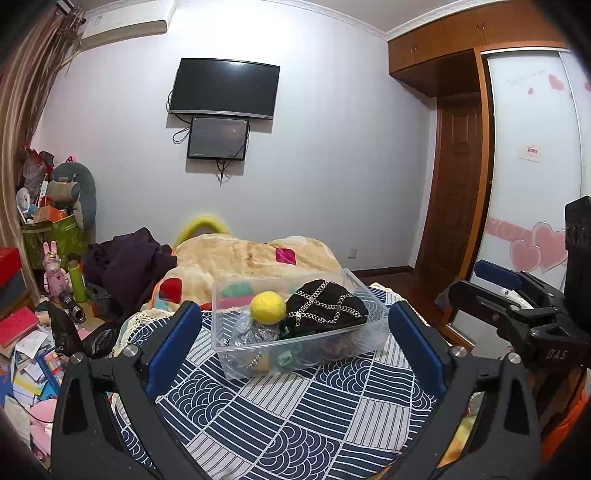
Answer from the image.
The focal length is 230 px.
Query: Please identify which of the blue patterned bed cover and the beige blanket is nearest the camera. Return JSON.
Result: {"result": "blue patterned bed cover"}
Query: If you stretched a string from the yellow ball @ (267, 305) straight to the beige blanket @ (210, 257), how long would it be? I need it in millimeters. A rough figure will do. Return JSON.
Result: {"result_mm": 596}
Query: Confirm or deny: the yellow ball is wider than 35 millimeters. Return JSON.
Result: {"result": true}
